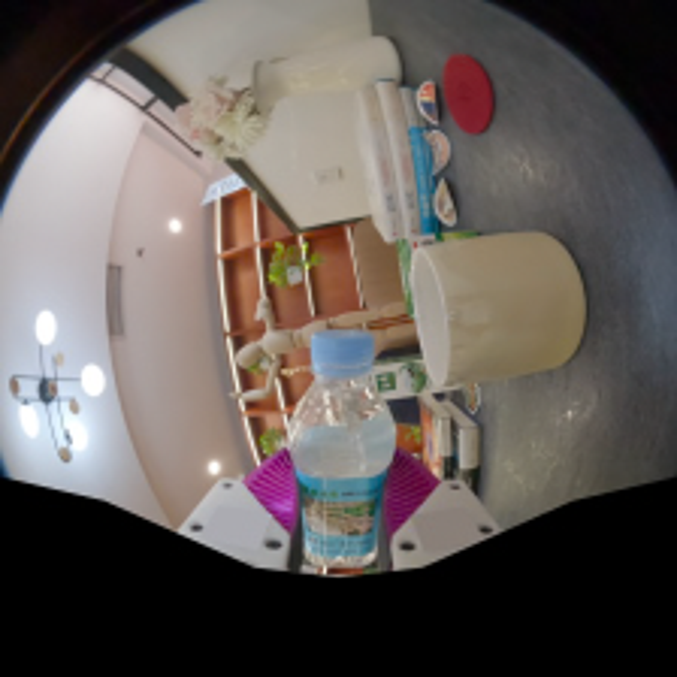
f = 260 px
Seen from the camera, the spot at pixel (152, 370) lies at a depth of 60.9 inches.
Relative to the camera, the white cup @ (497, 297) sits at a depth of 3.9 inches.
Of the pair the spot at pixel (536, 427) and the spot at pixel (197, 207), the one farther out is the spot at pixel (197, 207).
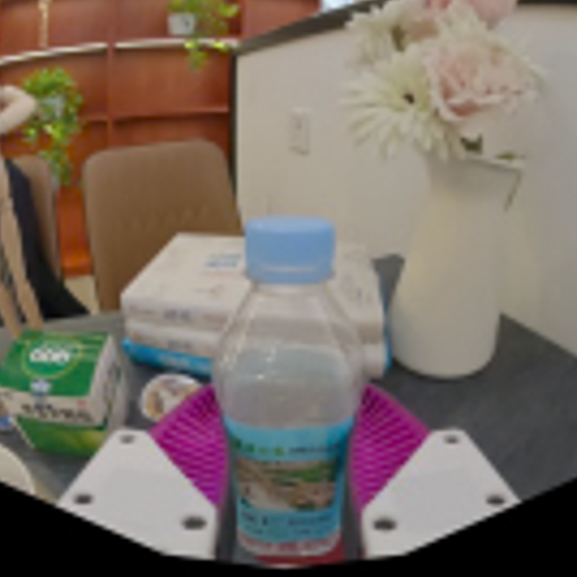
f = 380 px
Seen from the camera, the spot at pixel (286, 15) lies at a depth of 77.6 inches.
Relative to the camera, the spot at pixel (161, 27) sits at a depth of 67.6 inches.
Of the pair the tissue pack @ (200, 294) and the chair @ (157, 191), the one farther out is the chair.
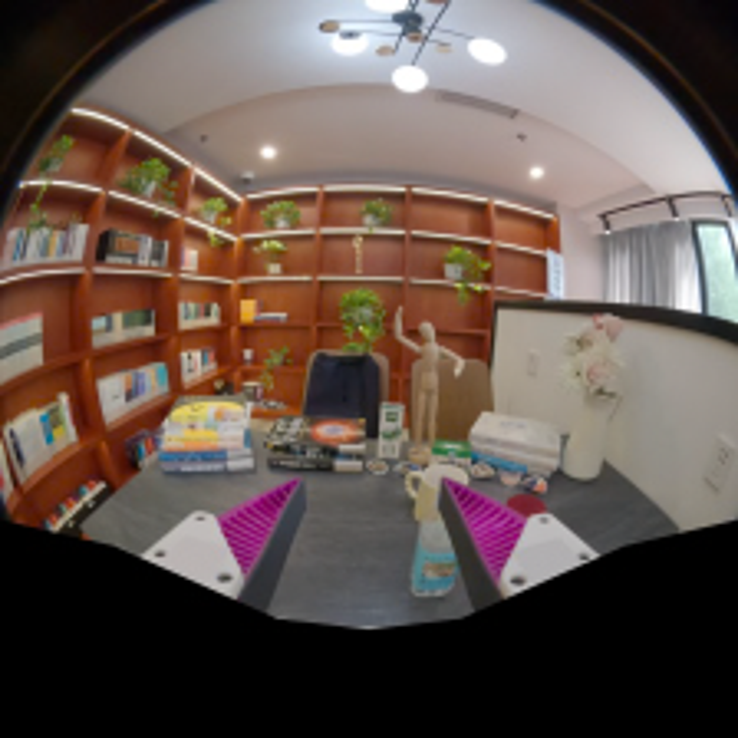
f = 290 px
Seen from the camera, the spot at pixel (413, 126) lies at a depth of 55.7 inches.
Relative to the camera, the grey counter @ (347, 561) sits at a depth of 13.9 inches.
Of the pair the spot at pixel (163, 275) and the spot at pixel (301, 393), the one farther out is the spot at pixel (301, 393).
